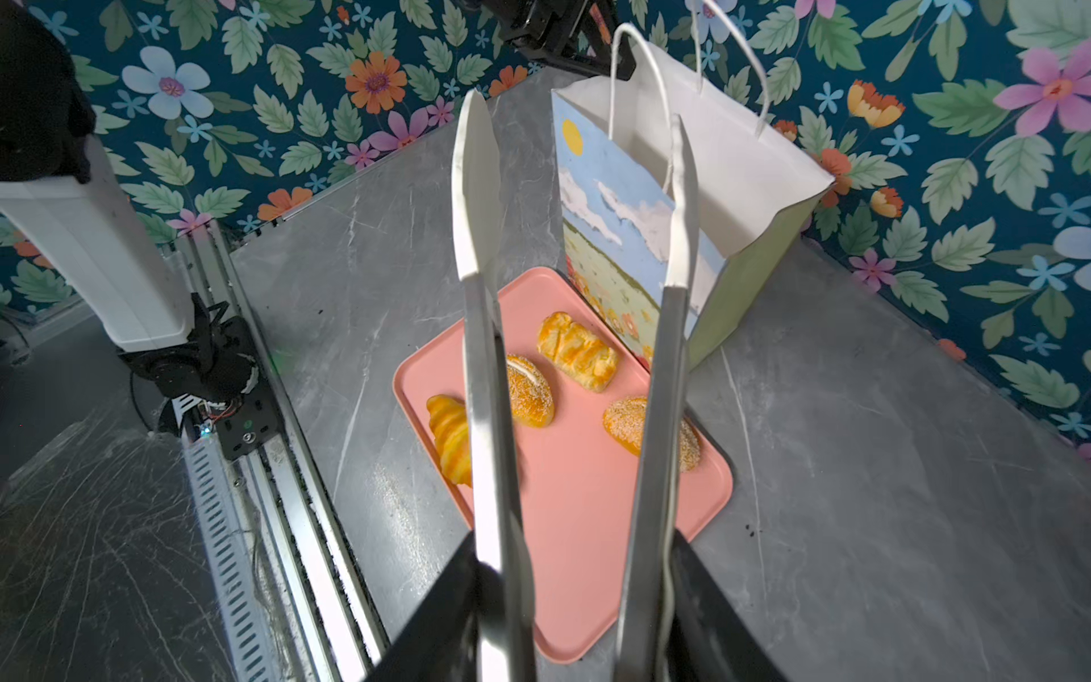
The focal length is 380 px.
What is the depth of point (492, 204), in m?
0.12
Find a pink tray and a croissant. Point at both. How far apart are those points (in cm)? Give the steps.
Pink tray: at (577, 484), depth ≈ 45.2 cm
Croissant: at (570, 344), depth ≈ 47.6 cm
Offset in the image plane ≈ 15.4 cm
Depth offset = 47.6 - 45.2 = 2.4 cm
Distance = sqrt(offset in the image plane^2 + depth offset^2) = sqrt(15.4^2 + 2.4^2) = 15.6 cm
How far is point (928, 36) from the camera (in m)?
0.37
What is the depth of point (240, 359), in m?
0.51
